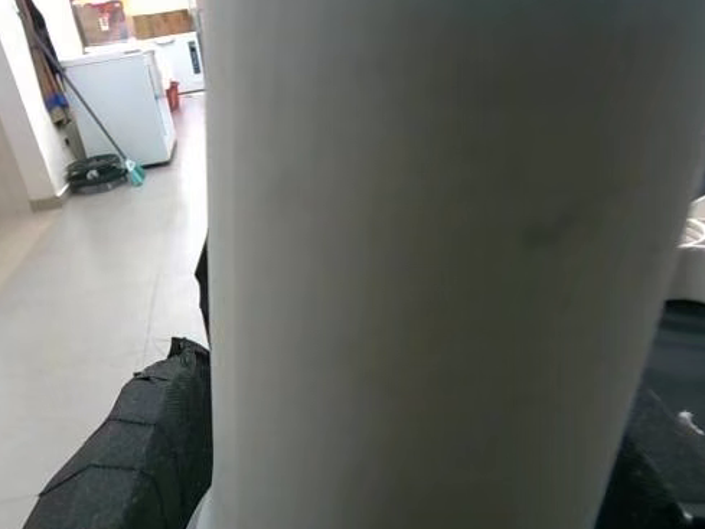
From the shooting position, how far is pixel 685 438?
0.07 meters

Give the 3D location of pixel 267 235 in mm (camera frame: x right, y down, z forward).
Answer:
(-8, -3, 57)

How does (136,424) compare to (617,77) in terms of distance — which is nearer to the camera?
(617,77)

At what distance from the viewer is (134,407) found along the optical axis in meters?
0.07

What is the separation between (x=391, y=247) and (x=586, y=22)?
2.4 centimetres

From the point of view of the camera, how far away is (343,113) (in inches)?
2.03

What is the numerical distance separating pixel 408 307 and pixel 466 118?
17 mm

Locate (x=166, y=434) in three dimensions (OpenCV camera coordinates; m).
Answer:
(-0.023, 0.021, 0.071)

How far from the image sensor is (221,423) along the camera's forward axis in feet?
0.20

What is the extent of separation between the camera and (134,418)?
7.3 cm

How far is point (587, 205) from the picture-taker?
53 millimetres

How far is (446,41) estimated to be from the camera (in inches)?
1.94

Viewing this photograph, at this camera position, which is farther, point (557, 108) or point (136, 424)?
point (136, 424)

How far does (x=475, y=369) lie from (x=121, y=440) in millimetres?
43

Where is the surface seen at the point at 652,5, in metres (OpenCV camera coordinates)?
(0.024, -0.021, 0.049)

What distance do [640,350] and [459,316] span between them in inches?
0.91

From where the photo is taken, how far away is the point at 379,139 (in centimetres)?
5.1

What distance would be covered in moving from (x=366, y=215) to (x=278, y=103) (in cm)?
1.3

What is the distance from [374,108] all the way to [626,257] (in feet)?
0.09

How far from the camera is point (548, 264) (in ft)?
0.17

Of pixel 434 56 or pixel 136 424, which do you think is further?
pixel 136 424
